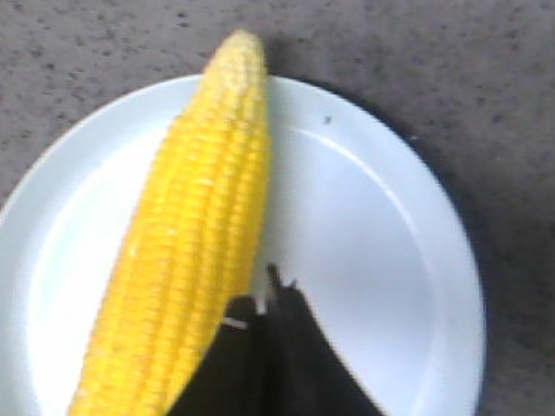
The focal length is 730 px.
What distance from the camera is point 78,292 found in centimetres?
28.7

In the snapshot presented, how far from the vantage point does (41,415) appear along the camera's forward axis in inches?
11.05

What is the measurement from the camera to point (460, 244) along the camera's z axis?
255 millimetres

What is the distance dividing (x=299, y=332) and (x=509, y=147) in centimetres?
19.7

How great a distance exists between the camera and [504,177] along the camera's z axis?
0.274m

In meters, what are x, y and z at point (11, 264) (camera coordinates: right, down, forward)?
(-0.101, 0.021, 0.279)

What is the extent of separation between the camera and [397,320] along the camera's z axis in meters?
0.270

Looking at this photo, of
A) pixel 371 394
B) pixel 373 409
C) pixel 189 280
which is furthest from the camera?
pixel 371 394

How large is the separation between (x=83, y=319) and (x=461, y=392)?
14.1 cm

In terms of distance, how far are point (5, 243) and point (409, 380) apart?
15.6 centimetres

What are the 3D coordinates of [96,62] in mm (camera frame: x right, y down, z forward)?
(-74, -60, 297)

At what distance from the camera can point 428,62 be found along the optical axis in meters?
0.280

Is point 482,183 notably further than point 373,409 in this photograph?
Yes

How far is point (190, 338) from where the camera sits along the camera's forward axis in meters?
0.241

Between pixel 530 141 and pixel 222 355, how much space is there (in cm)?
21.0

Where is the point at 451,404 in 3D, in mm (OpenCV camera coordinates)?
(58, 65, 255)

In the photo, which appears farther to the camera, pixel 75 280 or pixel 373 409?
pixel 75 280

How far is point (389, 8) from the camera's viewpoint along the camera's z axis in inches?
11.17

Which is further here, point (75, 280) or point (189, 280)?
point (75, 280)

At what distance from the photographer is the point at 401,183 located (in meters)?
0.262

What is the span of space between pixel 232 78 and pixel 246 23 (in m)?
0.052

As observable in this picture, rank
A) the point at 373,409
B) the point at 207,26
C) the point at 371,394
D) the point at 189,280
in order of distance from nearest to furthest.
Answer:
1. the point at 373,409
2. the point at 189,280
3. the point at 371,394
4. the point at 207,26

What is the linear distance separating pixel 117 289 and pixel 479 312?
12.1cm
